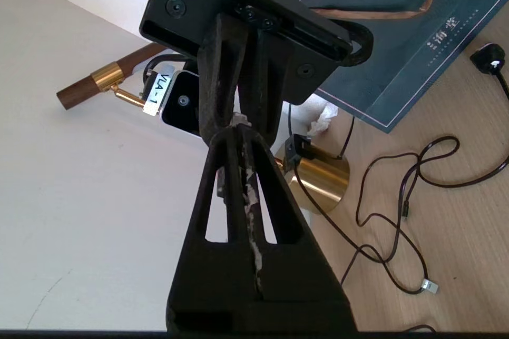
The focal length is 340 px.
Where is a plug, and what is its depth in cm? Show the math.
Location: (488, 58)
Opposite edges: (481, 47), (499, 71)
Span in pixels = √((499 − 481)² + (71 − 47)²) = 30 px
Actual span ≈ 3.5 cm
Depth = focal length × actual span / span in pixels = 340 × 3.5 / 30 = 39.7 cm
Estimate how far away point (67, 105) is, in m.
0.57
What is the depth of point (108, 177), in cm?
57.1
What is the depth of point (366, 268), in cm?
48.8
